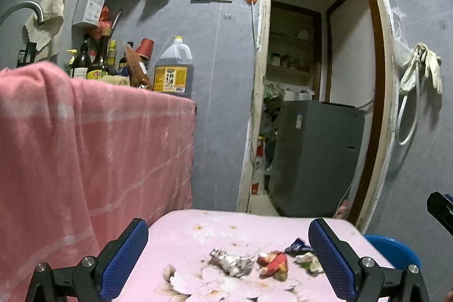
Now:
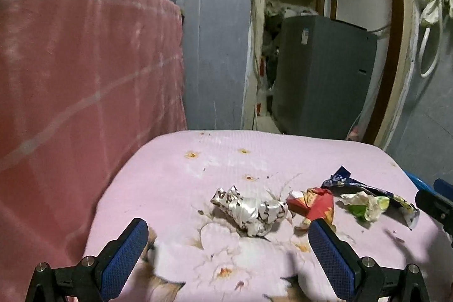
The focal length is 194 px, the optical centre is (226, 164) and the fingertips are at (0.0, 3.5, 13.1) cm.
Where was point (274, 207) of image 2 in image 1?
[245, 258]
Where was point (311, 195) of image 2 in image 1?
[272, 255]
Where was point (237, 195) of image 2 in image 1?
[225, 252]
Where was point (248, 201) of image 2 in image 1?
[231, 256]
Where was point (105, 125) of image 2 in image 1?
[142, 200]
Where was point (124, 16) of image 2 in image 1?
[159, 124]
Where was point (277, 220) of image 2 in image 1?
[247, 267]
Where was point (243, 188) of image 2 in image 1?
[230, 250]
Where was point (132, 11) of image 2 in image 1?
[164, 119]
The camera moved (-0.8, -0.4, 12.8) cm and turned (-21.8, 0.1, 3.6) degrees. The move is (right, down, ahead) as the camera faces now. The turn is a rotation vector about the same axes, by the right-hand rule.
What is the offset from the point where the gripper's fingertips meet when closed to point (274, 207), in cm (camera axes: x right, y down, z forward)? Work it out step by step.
Match in image 1: (245, 258)
Lens distortion: too large to triangulate
Estimated depth ≈ 14.4 cm
Right of the camera ≈ 3.7 cm
Down from the camera ≈ 3.3 cm
From the fingertips = (right, down, depth) - fingertips = (3.7, 3.3, 14.4) - (0.0, 3.5, 13.1) = (3.7, -0.2, 1.3) cm
Between the fingers? maybe
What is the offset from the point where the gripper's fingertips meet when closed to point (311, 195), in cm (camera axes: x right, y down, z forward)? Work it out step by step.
Match in image 1: (272, 255)
Lens distortion: large, but it has little effect on this depth
Without the rotation = (272, 255) rotated by (21.8, -0.1, -3.6) degrees = (270, 173)
Disparity in x = 270 - 311 = -41 px
Pixels from centre = 270 - 226 = 44 px
Depth = (focal length * move right - pixels from centre * move ahead) / disparity = (194 * (-0.8) - 44 * 12.8) / (-41) = (-155.2 - 563.2) / (-41) = -718.4 / (-41) = 17.5 cm
Right of the camera ≈ 8.3 cm
Down from the camera ≈ 3.0 cm
From the fingertips = (right, down, depth) - fingertips = (8.3, 3.0, 17.5) - (0.0, 3.5, 13.1) = (8.3, -0.5, 4.4) cm
Between the fingers? no
